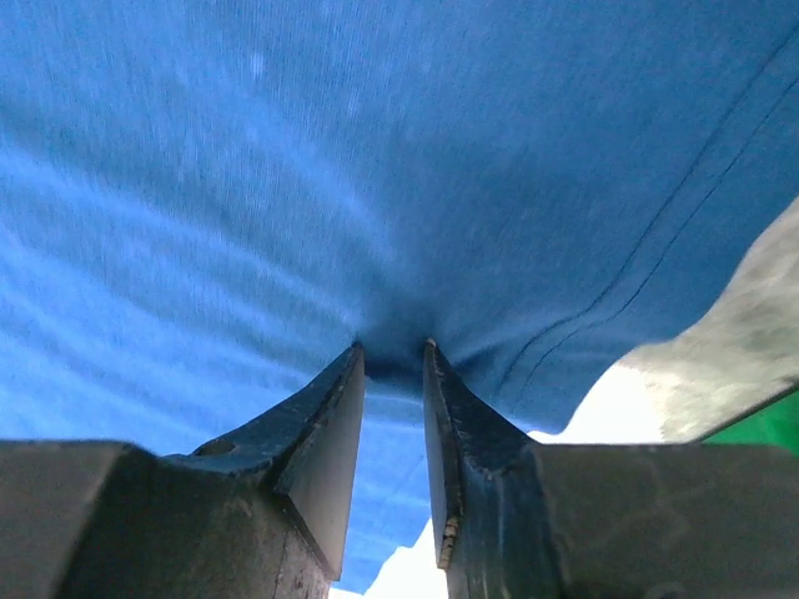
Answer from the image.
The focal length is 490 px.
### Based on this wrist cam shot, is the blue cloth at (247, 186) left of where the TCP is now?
yes

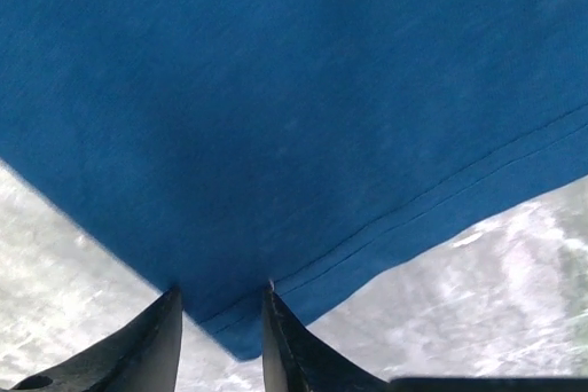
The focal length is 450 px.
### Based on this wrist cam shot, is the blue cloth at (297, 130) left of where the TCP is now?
no

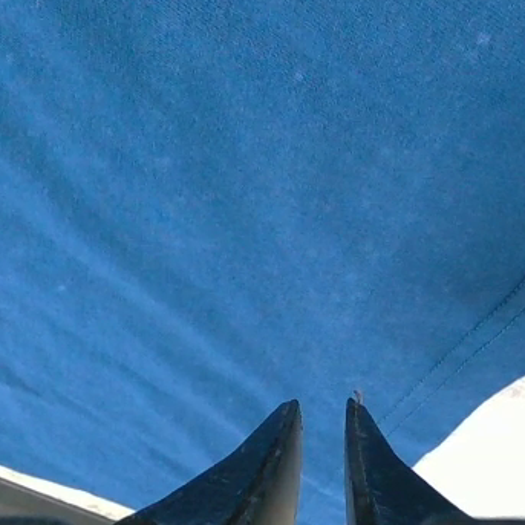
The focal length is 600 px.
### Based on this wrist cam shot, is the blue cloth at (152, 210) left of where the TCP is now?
yes

